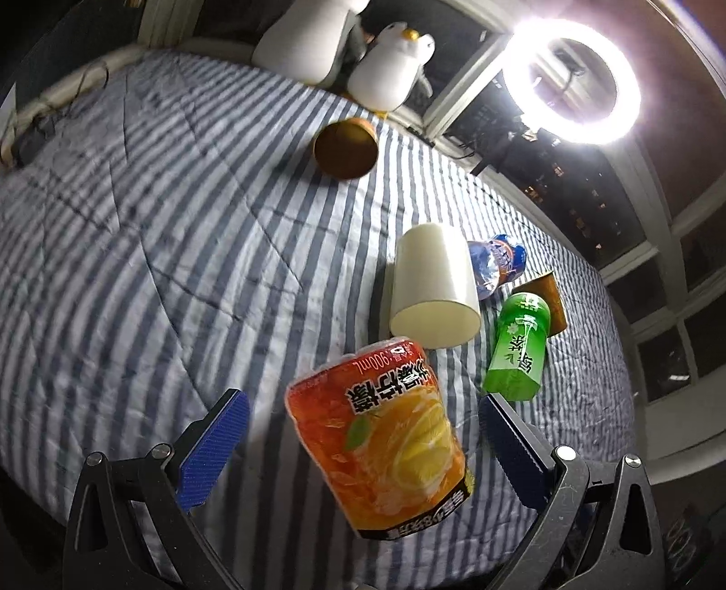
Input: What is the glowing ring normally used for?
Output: Giving light
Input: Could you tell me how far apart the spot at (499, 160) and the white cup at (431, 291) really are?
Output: approximately 64.3 cm
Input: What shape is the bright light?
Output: The bright light is ring-shaped.
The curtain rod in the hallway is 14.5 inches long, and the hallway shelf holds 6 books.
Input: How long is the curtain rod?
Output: The curtain rod is 14.5 inches long.
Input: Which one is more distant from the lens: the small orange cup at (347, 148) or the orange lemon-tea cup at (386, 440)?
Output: the small orange cup
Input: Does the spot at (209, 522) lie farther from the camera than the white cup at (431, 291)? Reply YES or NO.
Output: NO
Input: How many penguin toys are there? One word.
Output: Two
